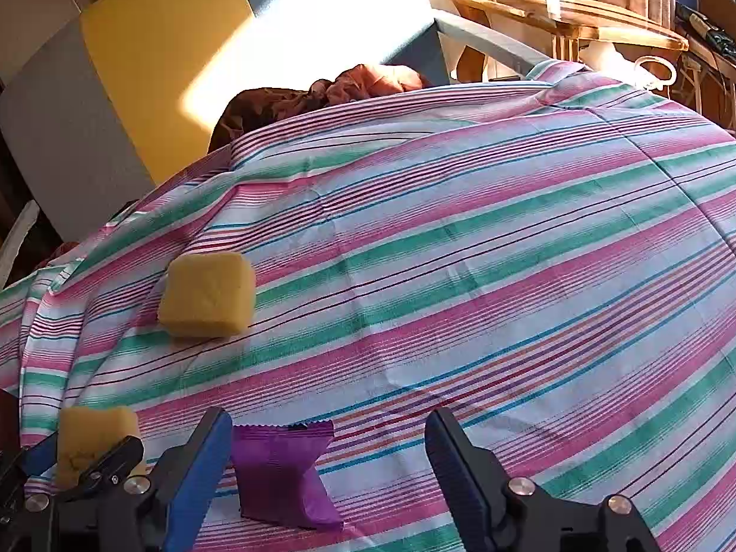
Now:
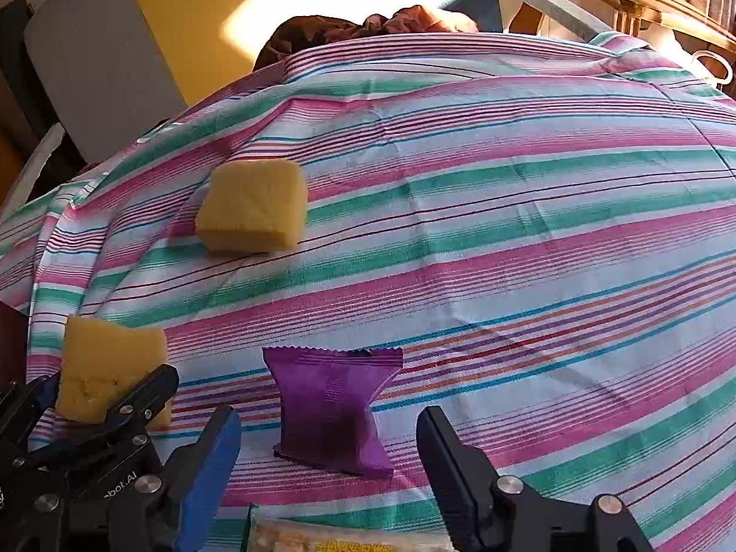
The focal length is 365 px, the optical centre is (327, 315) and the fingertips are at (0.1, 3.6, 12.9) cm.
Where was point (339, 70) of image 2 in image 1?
[280, 152]
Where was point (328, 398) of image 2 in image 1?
[272, 468]
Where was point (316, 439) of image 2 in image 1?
[272, 502]
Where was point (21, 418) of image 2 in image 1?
[6, 483]
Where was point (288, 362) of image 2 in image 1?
[239, 439]
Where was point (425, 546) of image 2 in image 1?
out of view
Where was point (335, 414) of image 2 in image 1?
[279, 480]
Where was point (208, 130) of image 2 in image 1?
[166, 221]
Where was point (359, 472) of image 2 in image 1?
[313, 527]
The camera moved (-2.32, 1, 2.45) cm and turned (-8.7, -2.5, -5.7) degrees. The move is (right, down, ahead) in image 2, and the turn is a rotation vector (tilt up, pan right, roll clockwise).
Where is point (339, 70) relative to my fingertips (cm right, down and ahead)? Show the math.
In image 1: (280, 152)
Lens distortion: too large to triangulate
Estimated depth ≈ 25.0 cm
Right of the camera ≈ 1.0 cm
Down from the camera ≈ -20.0 cm
From the fingertips = (right, down, depth) - fingertips = (1.0, -20.0, 25.0) - (0.1, 3.6, 12.9) = (0.9, -23.6, 12.1) cm
Between the fingers? no
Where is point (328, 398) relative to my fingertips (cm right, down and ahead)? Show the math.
In image 1: (272, 468)
Lens distortion: too large to triangulate
Estimated depth ≈ 13.5 cm
Right of the camera = (x - centre x) * depth / focal length = (328 - 327) * 13.5 / 365 = 0.0 cm
Down from the camera = (y - centre y) * depth / focal length = (398 - 315) * 13.5 / 365 = 3.1 cm
From the fingertips = (right, down, depth) - fingertips = (0.0, 3.1, 13.5) - (0.1, 3.6, 12.9) = (-0.1, -0.5, 0.6) cm
Between the fingers? maybe
